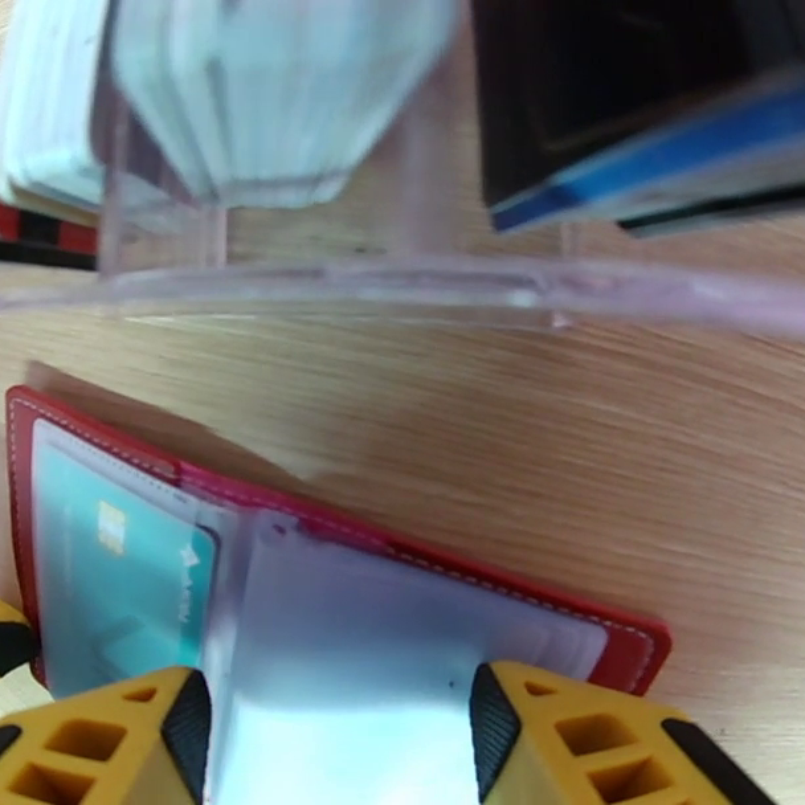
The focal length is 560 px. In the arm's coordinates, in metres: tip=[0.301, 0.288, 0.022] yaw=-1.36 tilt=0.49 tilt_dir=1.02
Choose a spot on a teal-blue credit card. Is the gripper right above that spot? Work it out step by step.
Teal-blue credit card: at (125, 568)
Where the gripper would land: (356, 674)
Gap right in the picture ≈ -0.054 m
Gap up in the picture ≈ 0.012 m
Picture right, in the arm's axes = (cos(yaw), sin(yaw)) = (cos(-1.36), sin(-1.36)) = (0.209, -0.978)
Picture up, in the arm's axes = (-sin(yaw), cos(yaw)) = (0.978, 0.209)
Move = gap right * picture right + gap up * picture up = -0.054 * (0.209, -0.978) + 0.012 * (0.978, 0.209) = (0.000, 0.055) m
Goal = tip + move = (0.301, 0.288) + (0.000, 0.055) = (0.301, 0.343) m
Distance to move = sqrt(0.000^2 + 0.055^2) = 0.055 m
Lined up (within 0.02 m)? 0.055 >= 0.02, so no
